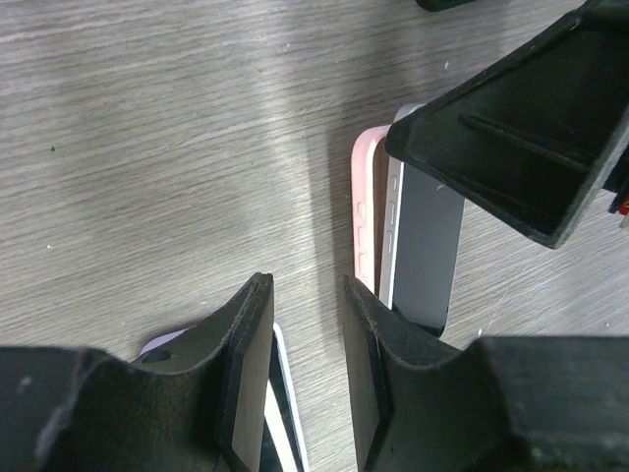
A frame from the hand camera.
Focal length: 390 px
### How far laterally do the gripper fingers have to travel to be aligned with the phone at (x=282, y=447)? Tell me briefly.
From here, 2 cm left.

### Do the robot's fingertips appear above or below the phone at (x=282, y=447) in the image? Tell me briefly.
The robot's fingertips appear above the phone at (x=282, y=447) in the image.

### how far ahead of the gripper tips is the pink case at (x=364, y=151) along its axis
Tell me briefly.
6 cm along the approach axis.

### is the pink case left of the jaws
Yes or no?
No

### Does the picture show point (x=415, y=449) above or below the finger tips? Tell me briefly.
Point (x=415, y=449) appears below the finger tips in the picture.

